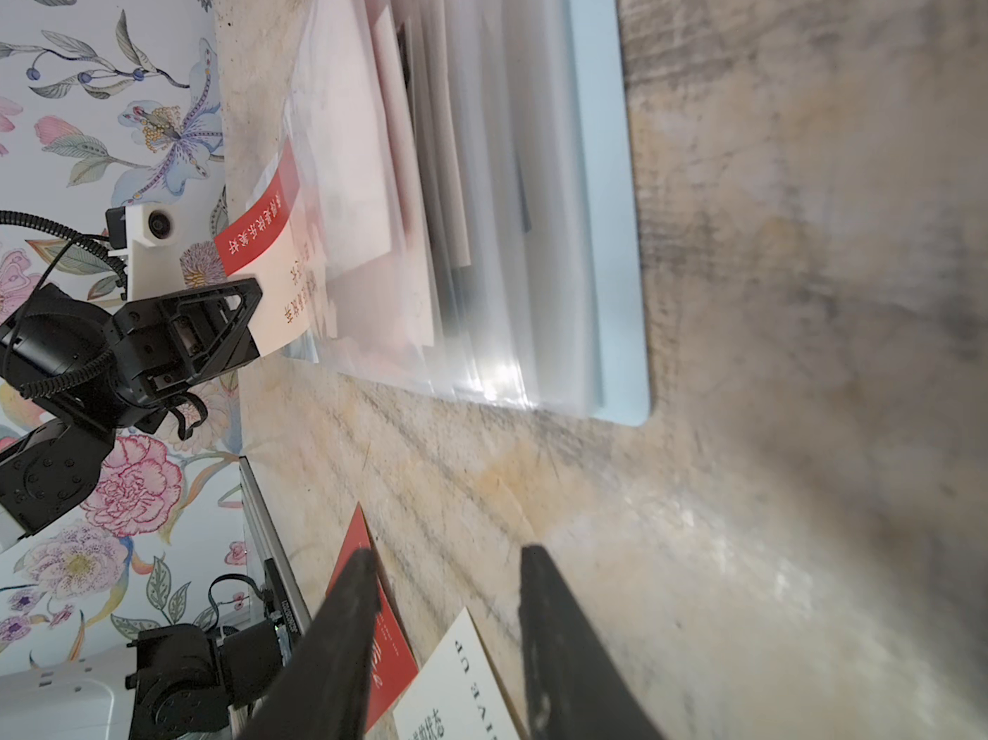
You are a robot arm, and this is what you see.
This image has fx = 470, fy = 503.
Query: I'm the arm. In my wrist camera, how far is the red card near x=393, y=660 above or below where I'm pointing (cm)?
Result: down 20.0
Query: For the next grasp on the red card near x=393, y=660, shift left or shift right?
Result: left
Query: Please estimate how far the red card near x=393, y=660 lies ahead of the gripper tips along its pointing axis. (in cm) Just the number.
Result: 9.7
